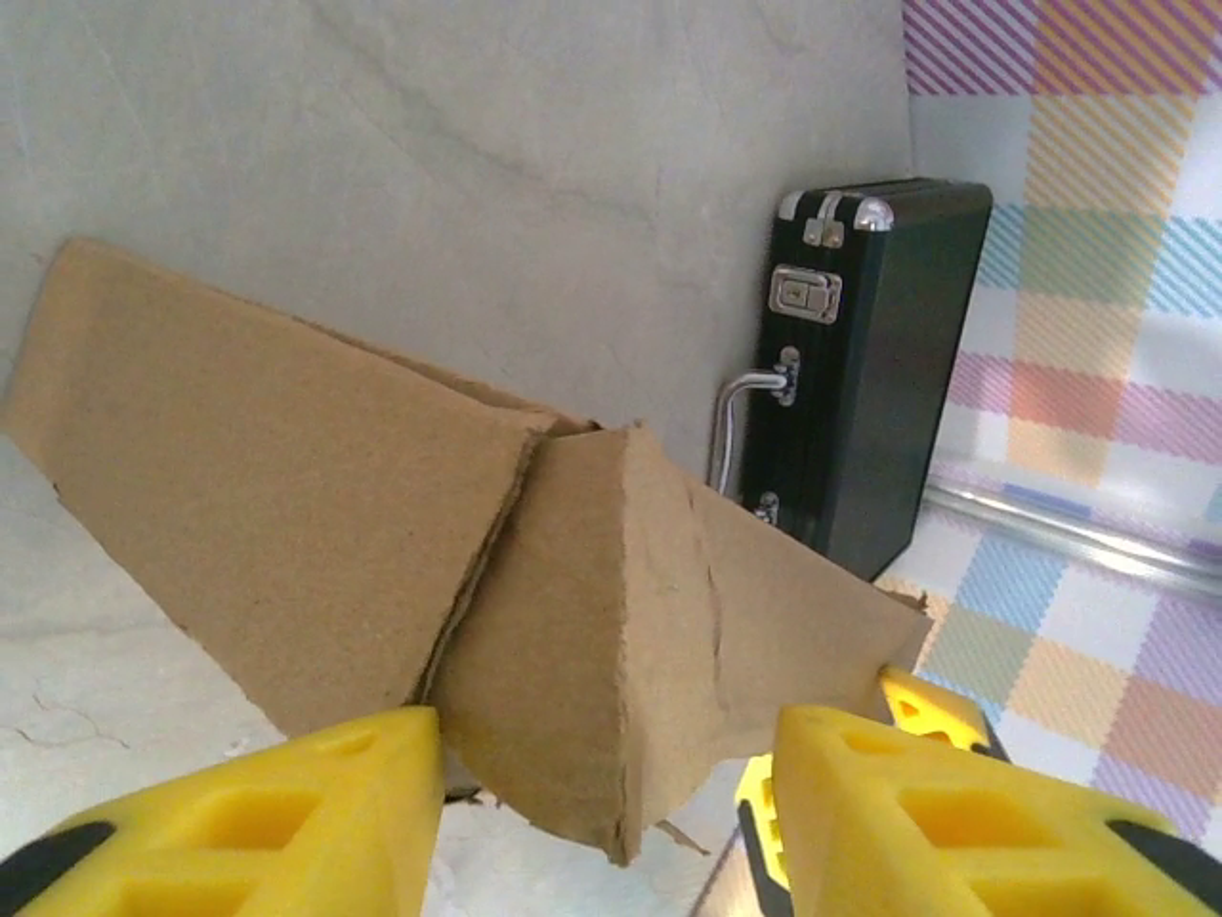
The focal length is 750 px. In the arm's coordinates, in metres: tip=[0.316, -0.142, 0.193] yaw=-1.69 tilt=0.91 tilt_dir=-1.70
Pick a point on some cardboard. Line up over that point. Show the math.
Cardboard: at (375, 530)
Going straight down, the gripper lands at: (62, 414)
Offset right in the image ≈ -0.003 m
Offset up in the image ≈ 0.019 m (as if seen from straight overhead; perspective puts the point's pixel below the landing spot)
Image right, in the arm's axes = (cos(yaw), sin(yaw)) = (cos(-1.69), sin(-1.69)) = (-0.119, -0.993)
Image up, in the arm's axes = (-sin(yaw), cos(yaw)) = (0.993, -0.119)
Move = offset right · image right + offset up · image up = -0.003 · (-0.119, -0.993) + 0.019 · (0.993, -0.119) = (0.019, 0.001) m
New position = tip + move = (0.316, -0.142) + (0.019, 0.001) = (0.335, -0.141) m
Length of the move = √(0.019² + 0.001²) = 0.019 m
Lined up before the move (within 0.02 m)? 0.019 < 0.02, so yes
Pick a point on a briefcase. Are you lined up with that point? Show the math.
Briefcase: at (871, 262)
Going straight down, the gripper lands at: (62, 414)
Offset right in the image ≈ 0.350 m
Offset up in the image ≈ -0.009 m (as if seen from straight overhead; perspective puts the point's pixel above the landing spot)
Image right, in the arm's axes = (cos(yaw), sin(yaw)) = (cos(-1.69), sin(-1.69)) = (-0.119, -0.993)
Image up, in the arm's axes = (-sin(yaw), cos(yaw)) = (0.993, -0.119)
Move = offset right · image right + offset up · image up = 0.350 · (-0.119, -0.993) + (-0.009) · (0.993, -0.119) = (-0.051, -0.346) m
New position = tip + move = (0.316, -0.142) + (-0.051, -0.346) = (0.265, -0.488) m
Length of the move = √((-0.051)² + (-0.346)²) = 0.350 m
Lined up (within 0.02 m)? 0.350 ≥ 0.02, so no
